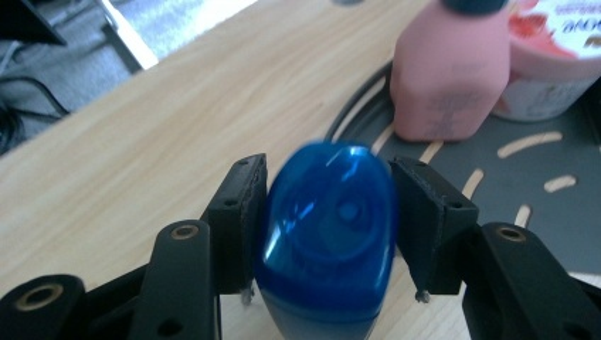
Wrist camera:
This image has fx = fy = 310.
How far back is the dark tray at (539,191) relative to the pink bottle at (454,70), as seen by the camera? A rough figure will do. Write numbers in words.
forty-two millimetres
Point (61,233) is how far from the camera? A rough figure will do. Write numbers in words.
two hundred sixty-nine millimetres
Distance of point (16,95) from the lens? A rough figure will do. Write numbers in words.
one thousand three hundred forty millimetres
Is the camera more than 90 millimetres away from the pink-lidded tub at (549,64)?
yes
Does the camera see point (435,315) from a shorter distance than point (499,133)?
yes
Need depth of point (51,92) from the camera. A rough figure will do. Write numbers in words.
one thousand three hundred four millimetres
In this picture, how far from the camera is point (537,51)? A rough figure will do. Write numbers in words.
two hundred eight millimetres
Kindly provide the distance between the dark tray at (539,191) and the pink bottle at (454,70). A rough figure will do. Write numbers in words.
one hundred twenty-four millimetres
